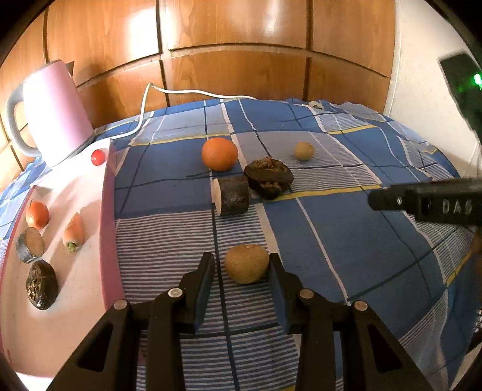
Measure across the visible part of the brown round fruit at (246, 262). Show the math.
Physical span ≈ 2.5 cm
Endpoints: (246, 244), (246, 284)
Span in pixels = 284 - 244 = 40 px
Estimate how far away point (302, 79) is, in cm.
41.3
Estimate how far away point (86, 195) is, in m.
0.173
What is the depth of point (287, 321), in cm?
6.1
